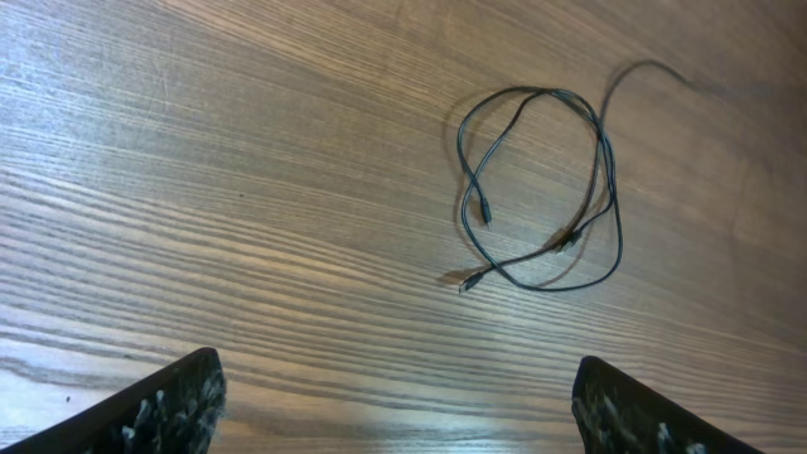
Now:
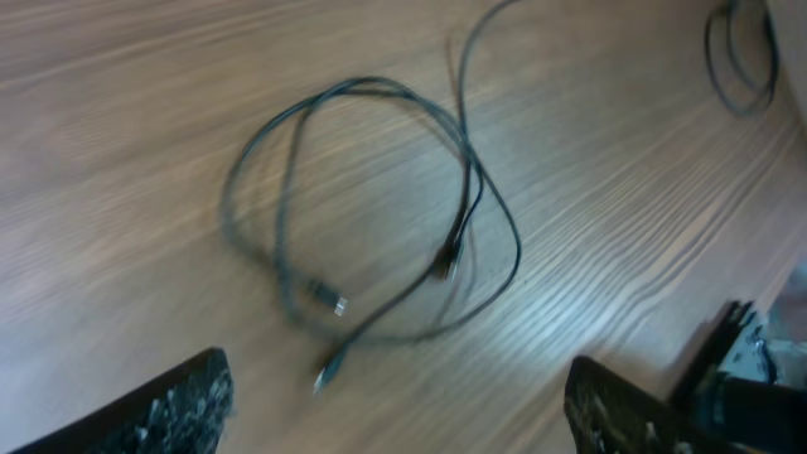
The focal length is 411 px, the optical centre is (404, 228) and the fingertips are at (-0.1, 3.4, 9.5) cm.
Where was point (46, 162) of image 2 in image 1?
[439, 36]
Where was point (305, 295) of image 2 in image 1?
[475, 204]
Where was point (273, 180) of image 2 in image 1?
[498, 129]
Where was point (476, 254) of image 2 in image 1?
[585, 249]
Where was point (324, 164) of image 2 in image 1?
[525, 144]
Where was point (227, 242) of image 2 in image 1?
[455, 138]
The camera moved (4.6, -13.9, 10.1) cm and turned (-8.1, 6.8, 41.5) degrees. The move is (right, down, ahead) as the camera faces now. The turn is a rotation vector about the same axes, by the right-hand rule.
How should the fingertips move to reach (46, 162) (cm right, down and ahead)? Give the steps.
Match in image 1: (439, 36)
Lens distortion: small
Corrected for the turn = (439, 36) rotated by (8.1, -6.8, -41.5) degrees = (224, 7)
Parallax in x = 224 − 46 = 178 px
Pixels from centre = 224 − 404 = -180 px
Depth = (focal length × move right − pixels from centre × move ahead) / parallax = (411 × 4.6 − (-180) × 10.1) / 178 = (1890.6 − (-1818)) / 178 = 3708.6 / 178 = 20.8 cm
Right of the camera ≈ -18.4 cm
Down from the camera ≈ -3.4 cm
Offset = (right, down, depth) − fingertips = (-18.4, -3.4, 20.8) − (-0.1, 3.4, 9.5) = (-18.3, -6.8, 11.3) cm
Between the fingers? no
